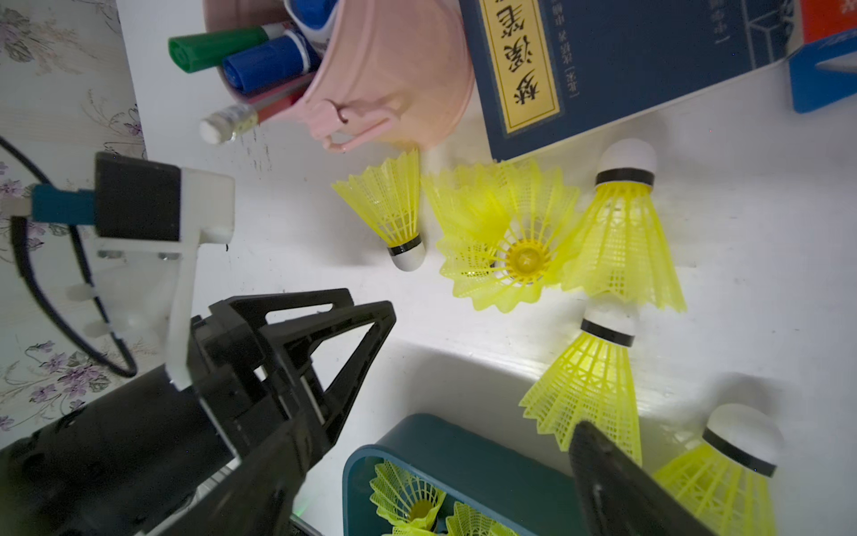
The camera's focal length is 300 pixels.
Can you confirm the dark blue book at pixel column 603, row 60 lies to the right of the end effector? yes
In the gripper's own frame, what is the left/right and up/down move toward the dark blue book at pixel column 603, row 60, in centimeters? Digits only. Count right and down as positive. [8.7, -10.7]
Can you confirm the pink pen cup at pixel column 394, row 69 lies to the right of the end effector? no
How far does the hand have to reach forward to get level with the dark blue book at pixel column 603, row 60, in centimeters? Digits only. 11.9
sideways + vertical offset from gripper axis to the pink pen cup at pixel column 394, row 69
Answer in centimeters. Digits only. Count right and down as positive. [-1.8, -10.2]
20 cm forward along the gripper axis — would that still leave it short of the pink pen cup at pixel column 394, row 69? no
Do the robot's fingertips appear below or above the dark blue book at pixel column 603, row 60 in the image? below
